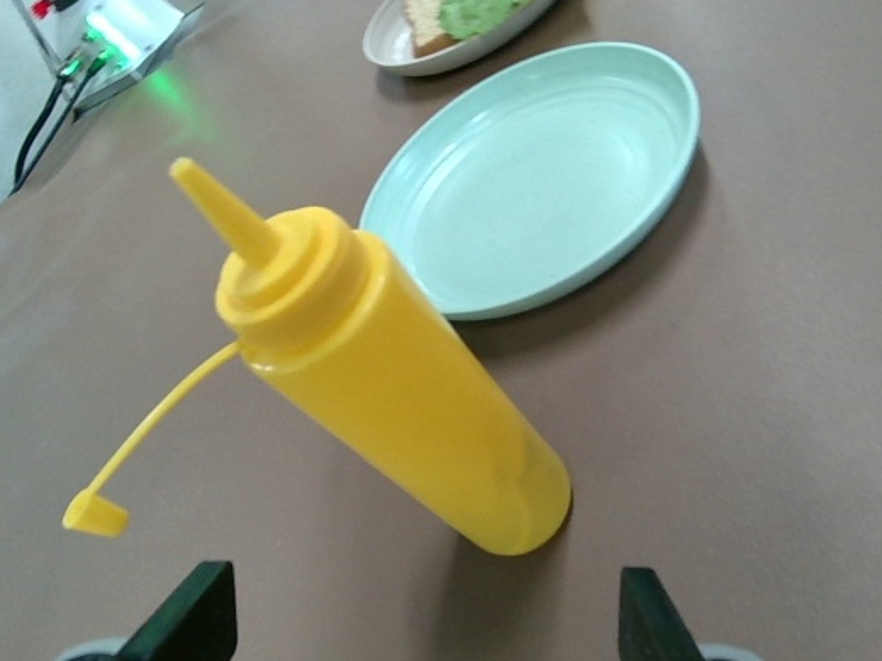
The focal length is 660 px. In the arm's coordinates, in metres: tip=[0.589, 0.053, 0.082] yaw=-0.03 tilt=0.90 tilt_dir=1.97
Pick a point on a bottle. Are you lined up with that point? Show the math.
Bottle: pixel (390, 382)
Where the gripper would land if it went straight down: (558, 650)
Gap right in the image ≈ 0.005 m (as if seen from straight overhead; perspective puts the point's pixel left of the landing spot)
Gap up in the image ≈ 0.040 m
Image right, in the arm's axes = (cos(yaw), sin(yaw)) = (cos(-0.03), sin(-0.03)) = (1.000, -0.030)
Image up, in the arm's axes = (-sin(yaw), cos(yaw)) = (0.030, 1.000)
Move = gap right × image right + gap up × image up = 0.005 × (1.000, -0.030) + 0.040 × (0.030, 1.000) = (0.006, 0.040) m
New position = tip + move = (0.589, 0.053) + (0.006, 0.040) = (0.595, 0.093) m
Length of the move = √(0.006² + 0.040²) = 0.040 m
Lined up (within 0.02 m)? 0.040 ≥ 0.02, so no
